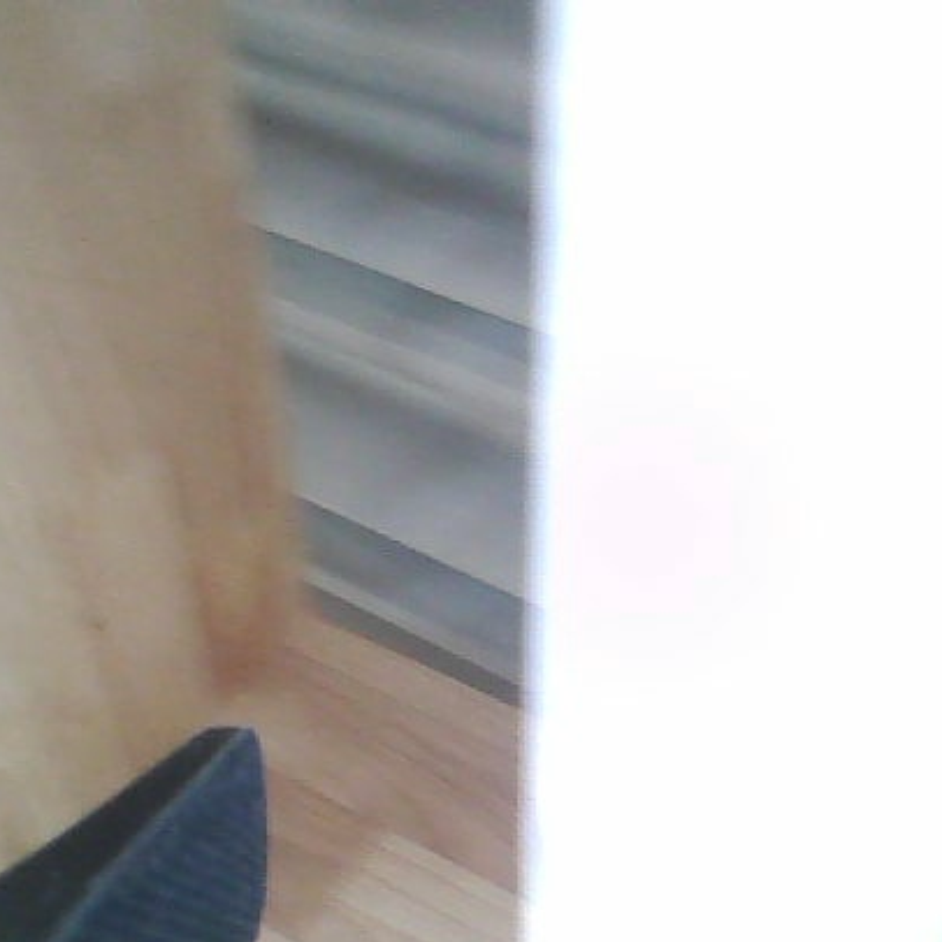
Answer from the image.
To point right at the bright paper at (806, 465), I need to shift 1.6 centimeters to the right and 4.1 centimeters up.
